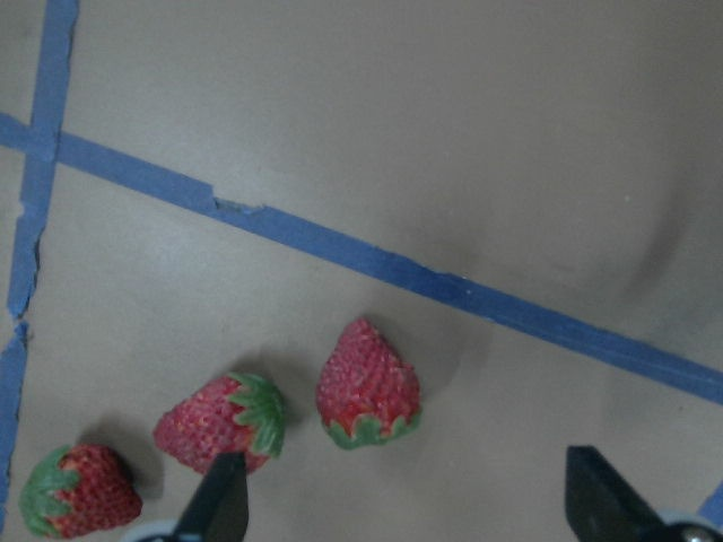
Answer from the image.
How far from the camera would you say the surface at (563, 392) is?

6.5 inches

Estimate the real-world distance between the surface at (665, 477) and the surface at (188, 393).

6.4 inches

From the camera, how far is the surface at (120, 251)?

6.6 inches

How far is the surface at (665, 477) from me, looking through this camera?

6.7 inches

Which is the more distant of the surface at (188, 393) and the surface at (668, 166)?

the surface at (188, 393)

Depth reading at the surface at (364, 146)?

5.9 inches

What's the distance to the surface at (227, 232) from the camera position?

6.3 inches

